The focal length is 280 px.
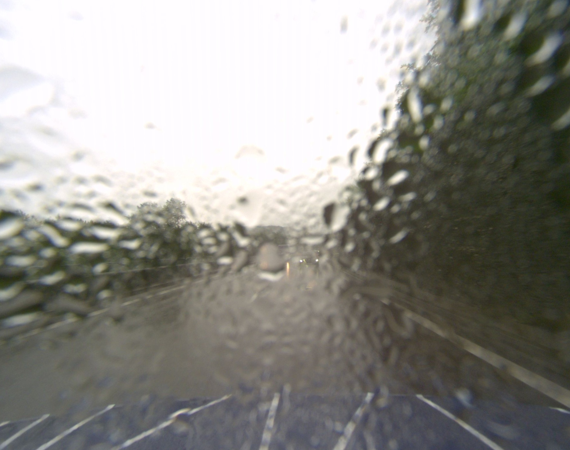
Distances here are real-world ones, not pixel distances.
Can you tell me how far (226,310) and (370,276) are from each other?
902cm

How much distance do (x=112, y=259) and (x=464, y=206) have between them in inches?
854

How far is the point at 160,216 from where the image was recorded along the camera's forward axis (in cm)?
2703

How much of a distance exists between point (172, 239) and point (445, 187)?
24092 millimetres

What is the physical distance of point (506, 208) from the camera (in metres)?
6.22

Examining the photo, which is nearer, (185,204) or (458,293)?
(458,293)

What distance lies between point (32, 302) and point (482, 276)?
36.8 ft

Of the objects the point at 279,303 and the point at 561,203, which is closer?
the point at 561,203

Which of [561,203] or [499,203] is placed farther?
[499,203]

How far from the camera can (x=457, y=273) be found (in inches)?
284

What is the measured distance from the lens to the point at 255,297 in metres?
9.69

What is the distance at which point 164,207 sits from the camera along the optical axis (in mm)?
26076

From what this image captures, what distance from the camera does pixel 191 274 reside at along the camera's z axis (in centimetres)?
1776

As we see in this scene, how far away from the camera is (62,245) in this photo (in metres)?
16.6

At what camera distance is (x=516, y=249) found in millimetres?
5560

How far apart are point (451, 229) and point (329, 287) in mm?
5285

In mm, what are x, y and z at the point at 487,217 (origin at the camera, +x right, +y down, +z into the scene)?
(4763, -155, 6736)

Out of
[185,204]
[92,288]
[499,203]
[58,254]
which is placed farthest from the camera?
[185,204]

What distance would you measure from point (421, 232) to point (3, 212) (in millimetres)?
30556

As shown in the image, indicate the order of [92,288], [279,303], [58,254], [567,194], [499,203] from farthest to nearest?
[58,254], [92,288], [279,303], [499,203], [567,194]

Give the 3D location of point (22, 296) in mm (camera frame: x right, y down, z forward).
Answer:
(-6753, 1828, 6758)

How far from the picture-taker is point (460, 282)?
6931mm

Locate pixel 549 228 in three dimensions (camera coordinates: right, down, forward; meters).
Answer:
(4.60, 0.08, 4.99)
